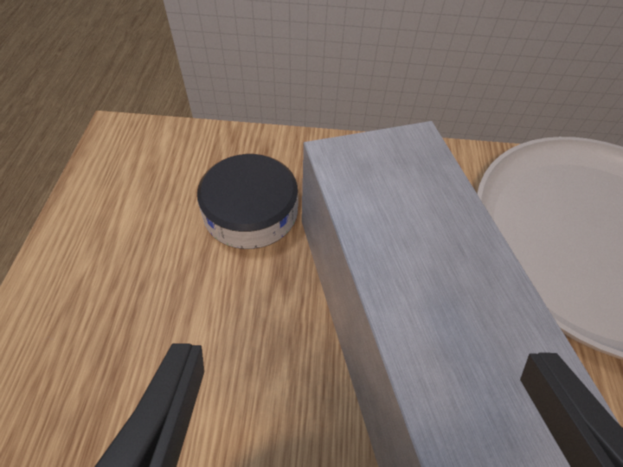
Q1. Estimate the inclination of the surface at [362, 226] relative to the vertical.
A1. 90°

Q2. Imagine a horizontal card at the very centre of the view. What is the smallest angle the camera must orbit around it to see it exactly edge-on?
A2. 56°

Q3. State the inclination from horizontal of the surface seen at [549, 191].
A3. 0°

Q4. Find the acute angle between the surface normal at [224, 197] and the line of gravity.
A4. 0°

